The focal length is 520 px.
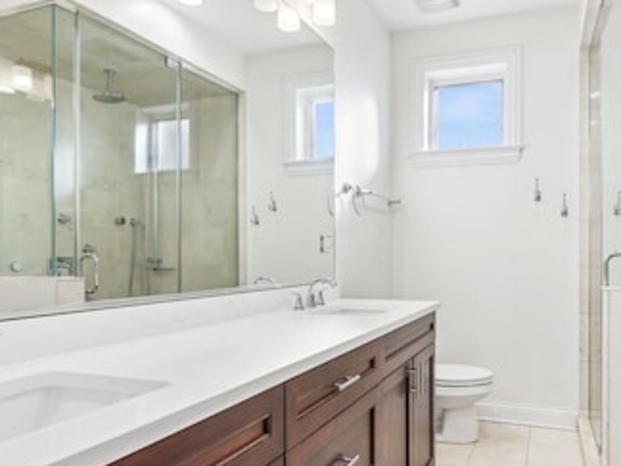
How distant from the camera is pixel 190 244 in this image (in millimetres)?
1792

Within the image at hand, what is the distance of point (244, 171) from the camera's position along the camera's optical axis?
6.80ft

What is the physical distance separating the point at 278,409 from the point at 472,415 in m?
2.13

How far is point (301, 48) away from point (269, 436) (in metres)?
1.82

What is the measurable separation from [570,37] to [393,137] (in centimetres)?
123

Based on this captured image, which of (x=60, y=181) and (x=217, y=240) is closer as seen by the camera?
(x=60, y=181)

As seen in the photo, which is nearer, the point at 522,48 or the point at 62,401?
the point at 62,401

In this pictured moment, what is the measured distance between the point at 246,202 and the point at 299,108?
57cm

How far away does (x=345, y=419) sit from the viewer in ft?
4.50

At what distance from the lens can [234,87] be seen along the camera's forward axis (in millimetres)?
2018

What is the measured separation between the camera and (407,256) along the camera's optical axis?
134 inches

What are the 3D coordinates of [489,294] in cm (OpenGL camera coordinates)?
(115, -39, -315)

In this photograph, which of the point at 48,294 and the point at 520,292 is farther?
the point at 520,292

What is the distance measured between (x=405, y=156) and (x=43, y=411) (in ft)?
9.07

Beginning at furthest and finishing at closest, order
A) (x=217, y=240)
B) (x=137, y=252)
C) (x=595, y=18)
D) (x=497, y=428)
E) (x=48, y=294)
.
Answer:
1. (x=497, y=428)
2. (x=595, y=18)
3. (x=217, y=240)
4. (x=137, y=252)
5. (x=48, y=294)

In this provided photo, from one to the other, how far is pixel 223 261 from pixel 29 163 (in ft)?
2.59

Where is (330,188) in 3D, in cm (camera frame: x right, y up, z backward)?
(12, 22, -258)

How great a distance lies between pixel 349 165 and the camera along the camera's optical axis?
2.79m

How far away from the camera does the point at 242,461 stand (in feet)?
3.09

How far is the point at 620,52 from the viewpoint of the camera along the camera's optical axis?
1936 millimetres

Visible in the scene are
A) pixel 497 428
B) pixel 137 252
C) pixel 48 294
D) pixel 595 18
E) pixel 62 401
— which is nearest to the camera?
pixel 62 401

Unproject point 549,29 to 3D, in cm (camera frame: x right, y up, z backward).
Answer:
(148, 125, -303)

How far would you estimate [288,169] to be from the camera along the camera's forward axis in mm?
2329
